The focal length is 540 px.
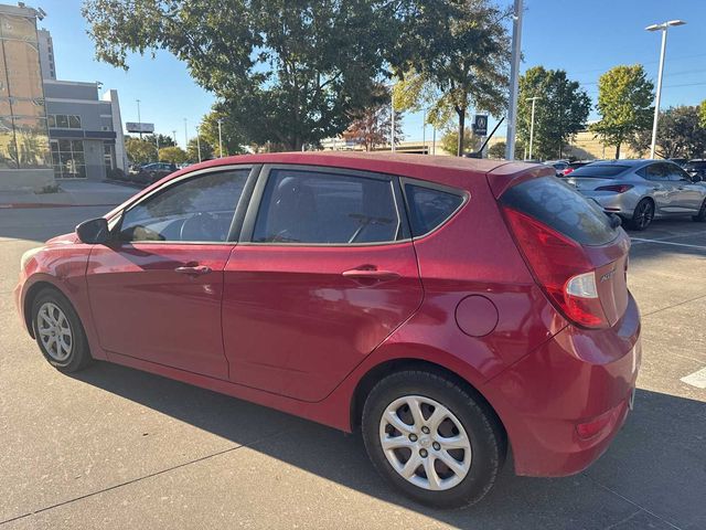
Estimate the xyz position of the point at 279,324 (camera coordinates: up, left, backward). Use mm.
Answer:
(-316, 392, -2881)

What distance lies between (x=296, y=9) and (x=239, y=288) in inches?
562

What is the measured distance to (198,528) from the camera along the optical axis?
2.48m

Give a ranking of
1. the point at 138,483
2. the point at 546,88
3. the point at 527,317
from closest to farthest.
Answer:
the point at 527,317 → the point at 138,483 → the point at 546,88

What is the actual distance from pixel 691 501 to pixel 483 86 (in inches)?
929

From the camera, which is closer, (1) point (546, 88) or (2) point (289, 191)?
(2) point (289, 191)

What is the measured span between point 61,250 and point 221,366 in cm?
171

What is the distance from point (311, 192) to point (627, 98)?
61152 mm

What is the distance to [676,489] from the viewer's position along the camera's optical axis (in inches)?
109

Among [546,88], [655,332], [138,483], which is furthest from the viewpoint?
[546,88]

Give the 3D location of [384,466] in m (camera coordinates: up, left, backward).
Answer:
(-1.02, -0.16, -2.73)

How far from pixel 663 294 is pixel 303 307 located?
214 inches

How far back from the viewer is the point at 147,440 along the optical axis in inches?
127

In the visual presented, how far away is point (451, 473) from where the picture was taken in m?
2.57

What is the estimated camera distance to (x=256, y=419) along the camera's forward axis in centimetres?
352

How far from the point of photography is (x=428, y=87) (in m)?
26.6

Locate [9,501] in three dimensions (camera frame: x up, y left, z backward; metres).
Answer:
(-1.16, 1.69, -2.64)

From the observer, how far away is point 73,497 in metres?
2.69

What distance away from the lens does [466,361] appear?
2352mm

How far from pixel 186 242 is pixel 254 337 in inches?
30.9

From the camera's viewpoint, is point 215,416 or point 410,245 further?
point 215,416

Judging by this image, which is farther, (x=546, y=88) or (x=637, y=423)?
(x=546, y=88)

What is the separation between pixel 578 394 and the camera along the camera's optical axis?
2.29m
